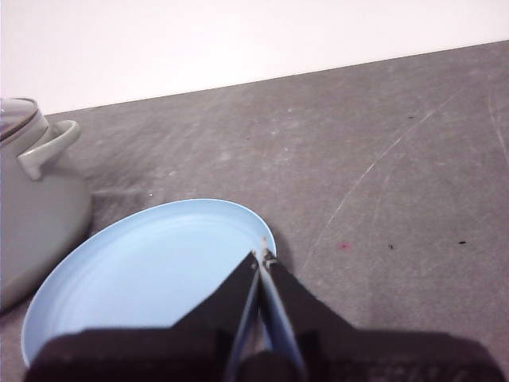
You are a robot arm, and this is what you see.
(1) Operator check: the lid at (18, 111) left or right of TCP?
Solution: left
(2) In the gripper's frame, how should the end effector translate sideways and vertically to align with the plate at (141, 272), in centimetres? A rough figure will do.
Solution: left: 11 cm, down: 11 cm
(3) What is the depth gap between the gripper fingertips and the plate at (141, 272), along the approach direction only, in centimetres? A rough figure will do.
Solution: approx. 16 cm
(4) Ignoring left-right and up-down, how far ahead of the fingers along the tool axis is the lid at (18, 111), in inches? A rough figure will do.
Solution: approx. 10 in
